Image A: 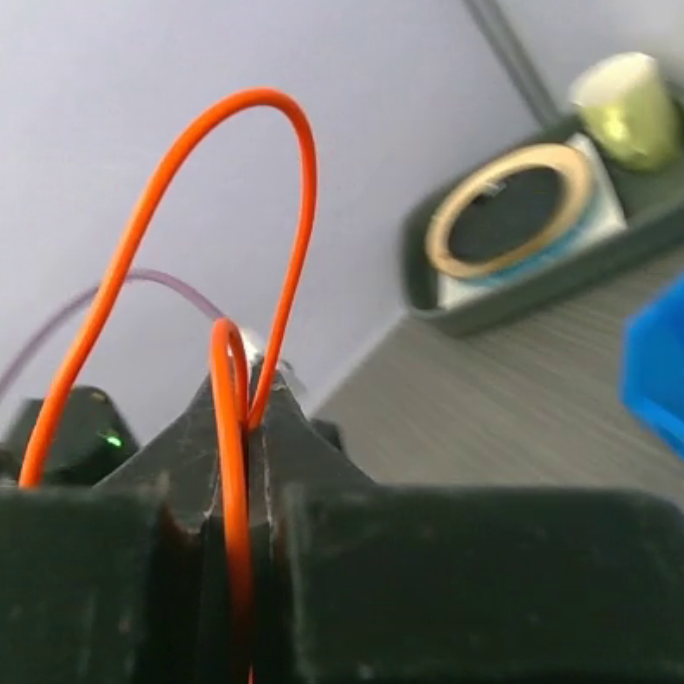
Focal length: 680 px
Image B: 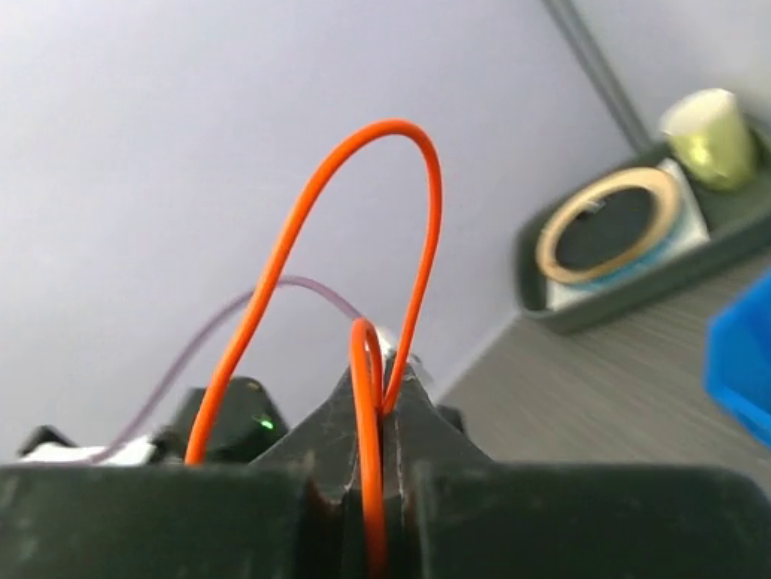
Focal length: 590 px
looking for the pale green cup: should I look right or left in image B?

right

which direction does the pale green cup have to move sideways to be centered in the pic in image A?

left

